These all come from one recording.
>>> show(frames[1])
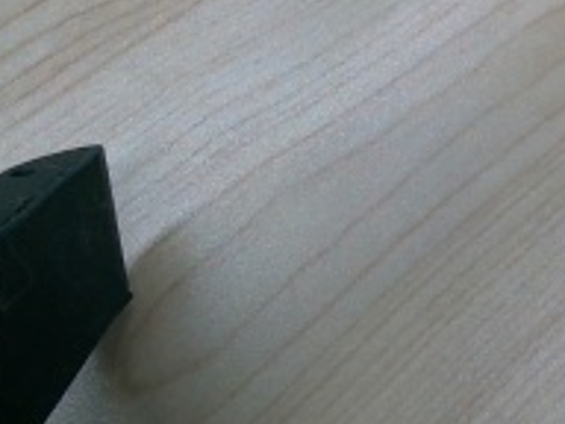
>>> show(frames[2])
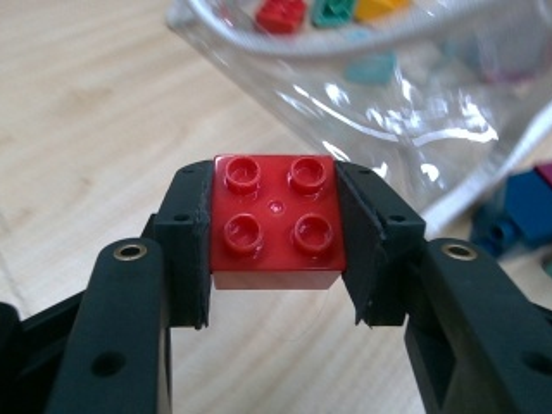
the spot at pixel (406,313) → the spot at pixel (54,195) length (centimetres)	18.2
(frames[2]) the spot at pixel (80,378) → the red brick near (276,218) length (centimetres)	6.7
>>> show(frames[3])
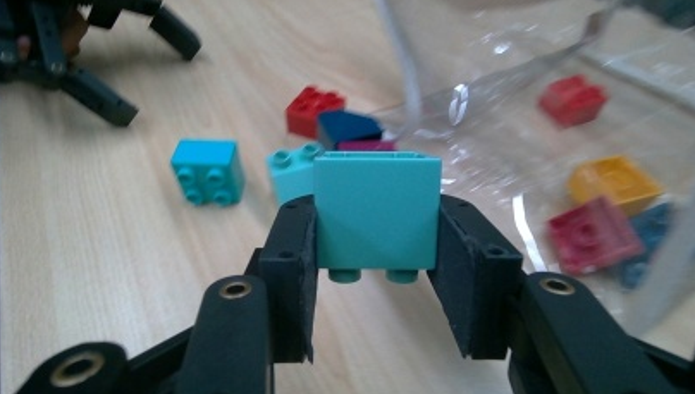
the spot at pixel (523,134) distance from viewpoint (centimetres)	26.8
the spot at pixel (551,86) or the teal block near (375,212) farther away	spot at pixel (551,86)
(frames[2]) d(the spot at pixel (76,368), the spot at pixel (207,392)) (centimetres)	11.0
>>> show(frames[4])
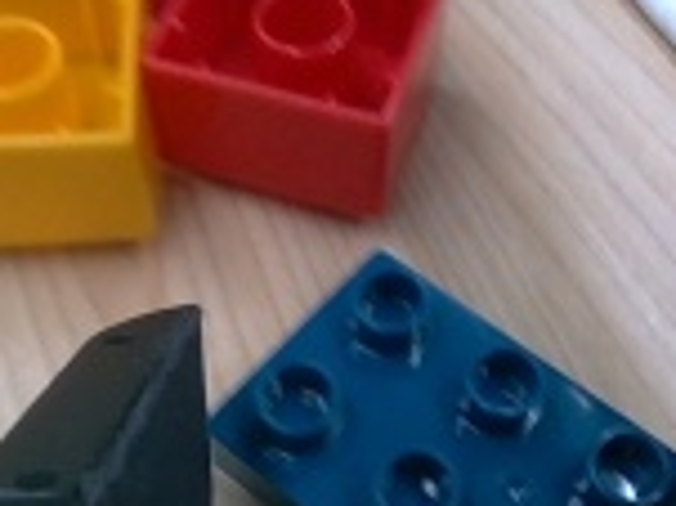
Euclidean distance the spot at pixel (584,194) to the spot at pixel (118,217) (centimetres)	6.4
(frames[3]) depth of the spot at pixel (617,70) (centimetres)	32.9
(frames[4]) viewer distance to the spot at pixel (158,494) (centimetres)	7.5
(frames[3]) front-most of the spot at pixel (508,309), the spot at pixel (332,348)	spot at pixel (508,309)
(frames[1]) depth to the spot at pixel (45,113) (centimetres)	11.3
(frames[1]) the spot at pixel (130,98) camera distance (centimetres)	11.2
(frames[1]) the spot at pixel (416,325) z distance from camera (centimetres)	9.2
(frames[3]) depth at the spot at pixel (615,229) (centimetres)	18.7
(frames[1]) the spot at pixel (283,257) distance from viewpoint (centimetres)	9.8
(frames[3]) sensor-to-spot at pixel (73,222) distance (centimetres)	20.3
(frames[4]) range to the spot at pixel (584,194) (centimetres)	13.8
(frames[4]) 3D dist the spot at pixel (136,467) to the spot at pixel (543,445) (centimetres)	5.1
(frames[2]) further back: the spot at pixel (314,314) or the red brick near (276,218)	spot at pixel (314,314)
